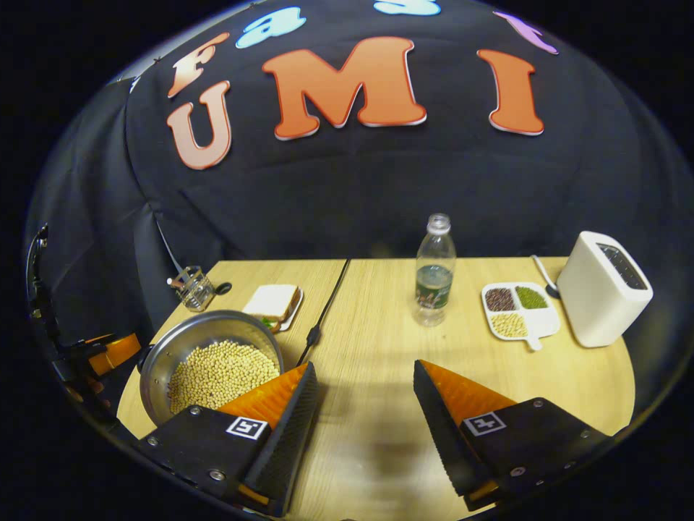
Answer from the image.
**Question:** is the surface at x=525, y=352 more distant from the lens than the surface at x=337, y=143
**Answer:** No.

**Question:** Which of these two is further from the camera: the surface at x=541, y=350, the surface at x=473, y=169?
**Answer:** surface at x=473, y=169

**Question:** Quick check: how far is the surface at x=506, y=382 from the pale wooden table near x=374, y=376 in millimeters? Leave out the unit.
**Answer:** 217

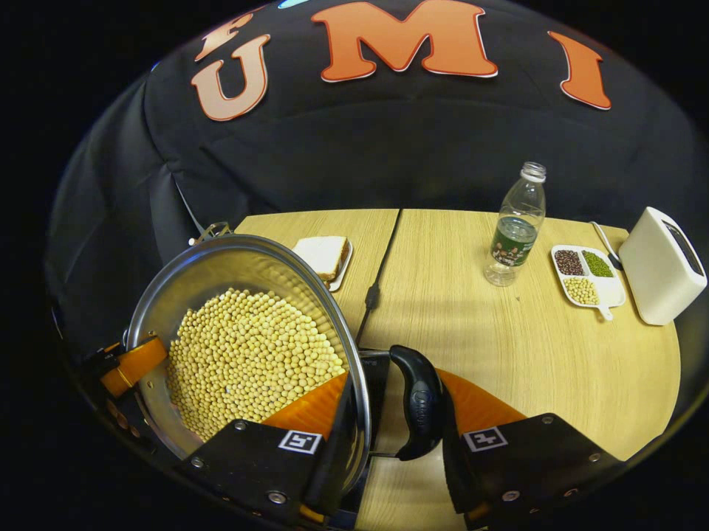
**Question:** is the surface at x=394, y=182 more distant from the lens than the surface at x=375, y=279
**Answer:** Yes.

**Question:** Which of these two is further from the camera: the sandwich near x=321, y=254, the steel pot near x=225, y=262?
**Answer:** sandwich

**Question:** Quick check: how far is the steel pot near x=225, y=262 from the sandwich near x=321, y=254 in millimeters? Leave out the unit.
**Answer:** 263

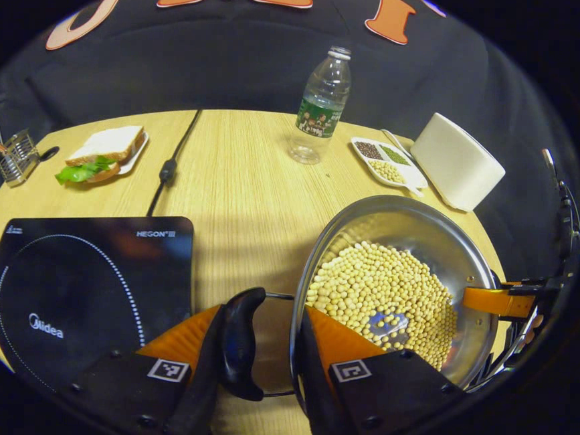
**Question:** is the surface at x=316, y=210 more distant from the lens than the surface at x=330, y=183
**Answer:** No.

**Question:** Which of these two is further from the camera: the surface at x=421, y=295, the table near x=240, y=183?
**Answer:** table near x=240, y=183

**Question:** Quick check: how far is the table near x=240, y=183 from the surface at x=421, y=295 in millimeters? Leave out the unit.
**Answer:** 283

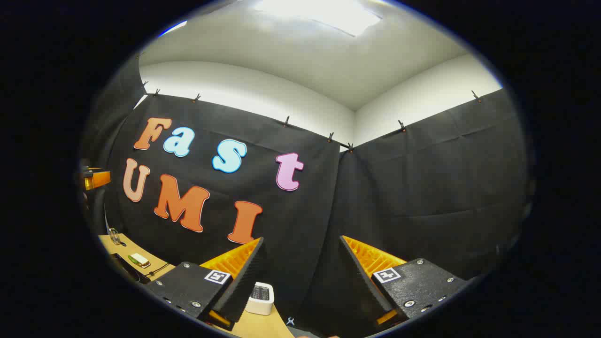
**Question:** is the surface at x=388, y=187 more distant from the lens than the surface at x=392, y=245
**Answer:** Yes.

**Question:** Quick check: how far is the surface at x=168, y=196 from the surface at x=381, y=200 in millimeters? Leave out the unit.
**Answer:** 1119

